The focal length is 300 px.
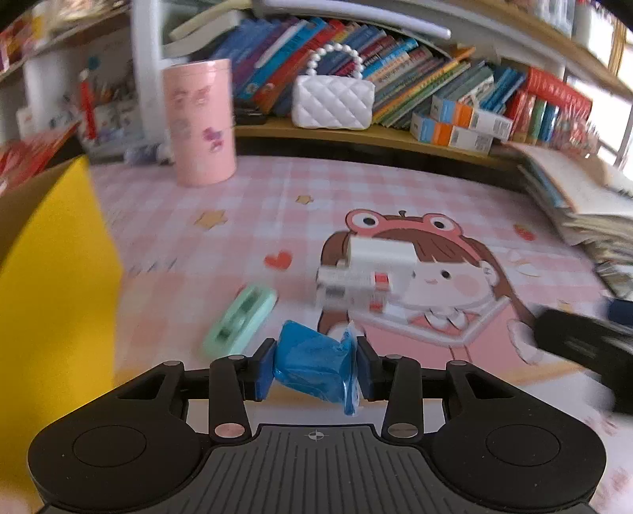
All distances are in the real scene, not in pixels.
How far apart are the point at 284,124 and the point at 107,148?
1.310 feet

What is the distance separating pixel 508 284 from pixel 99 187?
1.875 ft

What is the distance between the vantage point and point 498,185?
45.9 cm

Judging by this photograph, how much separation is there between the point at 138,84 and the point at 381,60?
0.399 meters

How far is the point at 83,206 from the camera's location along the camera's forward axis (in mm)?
161

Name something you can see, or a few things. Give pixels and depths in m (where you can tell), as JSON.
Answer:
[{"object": "blue wrapped packet", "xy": [313, 364], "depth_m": 0.124}, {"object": "pink cylinder", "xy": [202, 123], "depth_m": 0.298}, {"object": "mint-green tape dispenser", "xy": [241, 320], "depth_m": 0.193}, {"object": "yellow box", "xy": [59, 269]}]

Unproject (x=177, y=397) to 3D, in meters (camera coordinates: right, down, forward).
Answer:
(-0.041, 0.037, 0.074)

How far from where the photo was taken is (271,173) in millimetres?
388

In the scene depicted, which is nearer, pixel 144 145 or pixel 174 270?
pixel 174 270

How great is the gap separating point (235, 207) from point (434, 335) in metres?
0.246

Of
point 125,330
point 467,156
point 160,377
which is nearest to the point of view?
point 160,377

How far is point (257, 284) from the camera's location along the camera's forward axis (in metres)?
0.220

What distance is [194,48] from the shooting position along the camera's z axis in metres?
0.341

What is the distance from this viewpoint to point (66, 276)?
0.421 feet

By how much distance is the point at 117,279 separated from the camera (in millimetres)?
219

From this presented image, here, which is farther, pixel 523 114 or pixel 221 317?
pixel 523 114

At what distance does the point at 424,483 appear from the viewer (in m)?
0.043

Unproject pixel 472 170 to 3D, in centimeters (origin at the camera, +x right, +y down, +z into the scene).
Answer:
(27.7, -18.4, 45.4)
